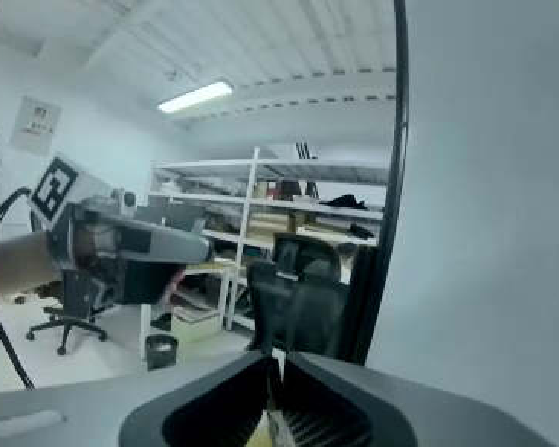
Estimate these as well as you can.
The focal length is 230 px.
Depth-wise, which is further back, the surface at <119, 337> or the surface at <170, 141>? Tell me briefly.
That's the surface at <170, 141>.
Depth-wise, which is further back, the surface at <83, 376> or the surface at <368, 124>? Tell me briefly.
That's the surface at <368, 124>.
Depth-wise, which is further back, the surface at <411, 183> or the surface at <437, 189>? Tell me briefly.
That's the surface at <411, 183>.
i need the depth for the surface at <301, 270>
Tell me briefly.
About 34.7 inches from the camera.
Estimate how far the surface at <170, 141> lies from the surface at <301, 270> in the physical scene. Tell me briefly.
It comes to 133.9 inches.
Checking: how far is the surface at <411, 183> from the surface at <83, 376>? Tell me briefly.
Looks like 75.8 inches.
What distance separates the surface at <437, 189> from the surface at <119, 337>? Tell me briefly.
approx 89.9 inches
